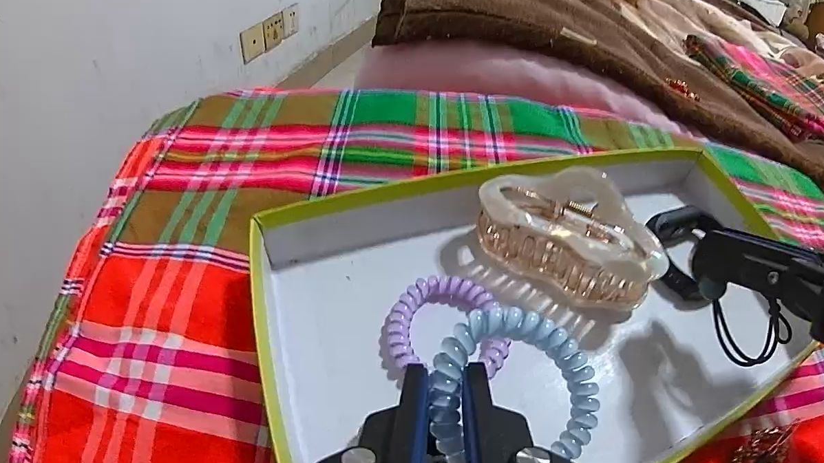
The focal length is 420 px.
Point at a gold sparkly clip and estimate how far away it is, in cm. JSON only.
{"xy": [535, 226], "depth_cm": 17.7}
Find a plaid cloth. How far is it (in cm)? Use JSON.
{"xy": [140, 406], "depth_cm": 13.7}
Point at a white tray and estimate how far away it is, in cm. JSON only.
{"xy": [332, 263], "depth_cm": 19.8}
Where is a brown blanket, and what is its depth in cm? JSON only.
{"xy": [573, 0], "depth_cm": 45.6}
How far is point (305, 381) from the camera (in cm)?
16.1
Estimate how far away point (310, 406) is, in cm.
15.4
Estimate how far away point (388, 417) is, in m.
0.096
